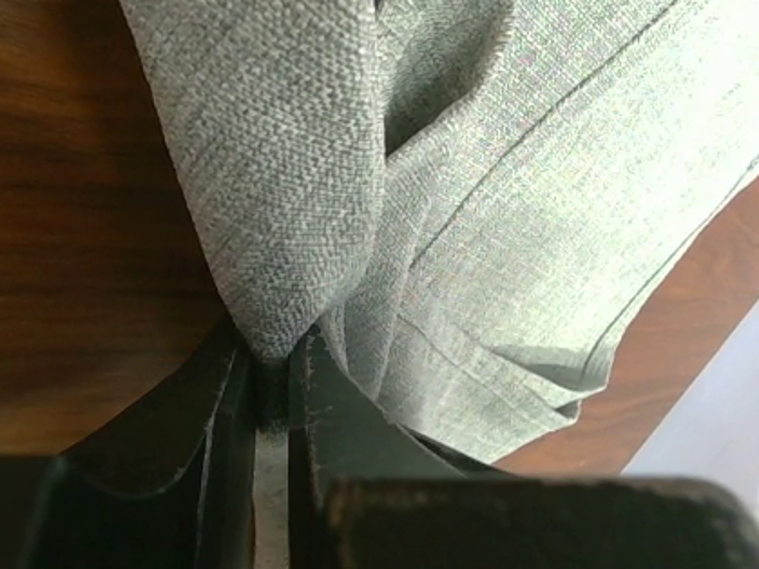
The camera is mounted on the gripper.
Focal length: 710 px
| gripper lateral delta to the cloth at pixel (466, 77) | 4.2 cm right |
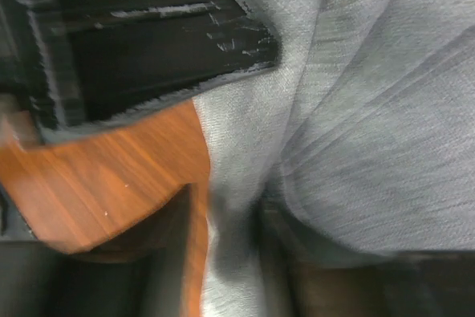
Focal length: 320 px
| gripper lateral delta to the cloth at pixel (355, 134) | 5.2 cm right |
